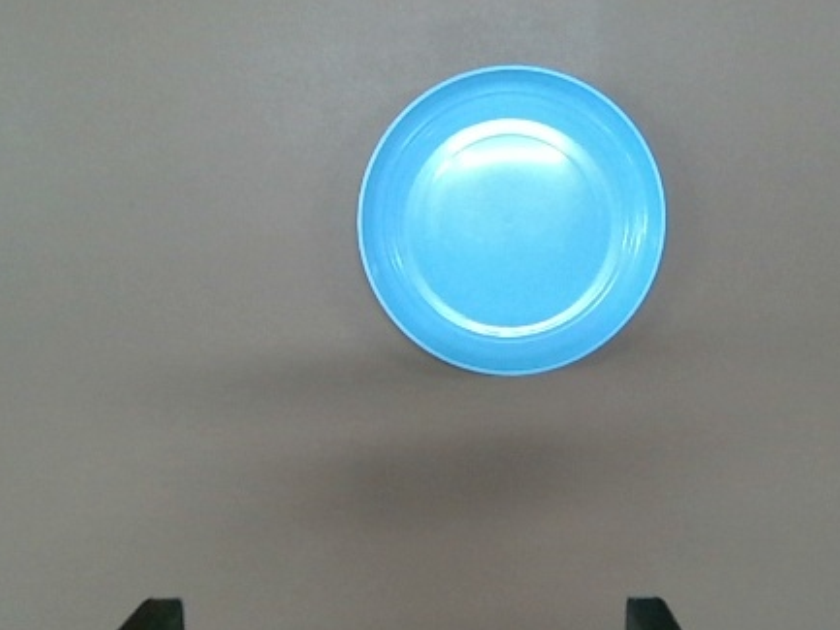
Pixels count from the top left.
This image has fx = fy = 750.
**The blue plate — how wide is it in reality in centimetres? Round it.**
20

